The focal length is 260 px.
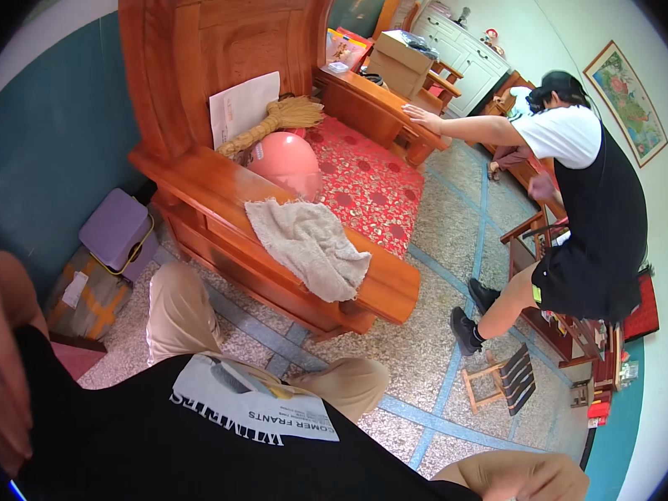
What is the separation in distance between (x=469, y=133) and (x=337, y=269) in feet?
2.198

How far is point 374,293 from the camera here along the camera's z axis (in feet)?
1.473

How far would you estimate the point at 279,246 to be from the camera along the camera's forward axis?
0.411m

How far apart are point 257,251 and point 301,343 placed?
0.510 m

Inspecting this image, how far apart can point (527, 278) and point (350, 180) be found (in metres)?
0.735

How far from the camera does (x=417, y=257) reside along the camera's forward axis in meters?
1.326

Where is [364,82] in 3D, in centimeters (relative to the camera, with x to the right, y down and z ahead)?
(11.3, -62.0, 79.7)

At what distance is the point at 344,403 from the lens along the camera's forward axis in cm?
52.0

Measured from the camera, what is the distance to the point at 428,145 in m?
0.859

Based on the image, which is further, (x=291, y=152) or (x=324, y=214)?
(x=291, y=152)

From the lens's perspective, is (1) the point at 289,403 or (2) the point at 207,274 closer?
(1) the point at 289,403

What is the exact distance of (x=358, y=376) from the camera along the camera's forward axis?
21.74 inches

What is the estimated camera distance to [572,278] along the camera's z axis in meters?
0.513

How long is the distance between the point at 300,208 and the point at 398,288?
240mm

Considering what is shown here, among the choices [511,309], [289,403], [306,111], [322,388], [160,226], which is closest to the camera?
[289,403]

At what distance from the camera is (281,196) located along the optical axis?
19.05 inches

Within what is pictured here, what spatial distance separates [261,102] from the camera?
630 mm

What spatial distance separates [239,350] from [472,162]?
2213 mm

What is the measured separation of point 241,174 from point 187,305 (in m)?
0.304

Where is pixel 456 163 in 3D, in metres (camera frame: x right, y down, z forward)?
(0.992, -0.715, 1.831)

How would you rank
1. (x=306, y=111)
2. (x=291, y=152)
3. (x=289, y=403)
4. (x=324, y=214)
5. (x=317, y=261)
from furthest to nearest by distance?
(x=306, y=111) → (x=291, y=152) → (x=324, y=214) → (x=317, y=261) → (x=289, y=403)

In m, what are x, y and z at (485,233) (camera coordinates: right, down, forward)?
(1.063, -0.125, 1.584)

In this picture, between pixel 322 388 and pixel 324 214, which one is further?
pixel 322 388
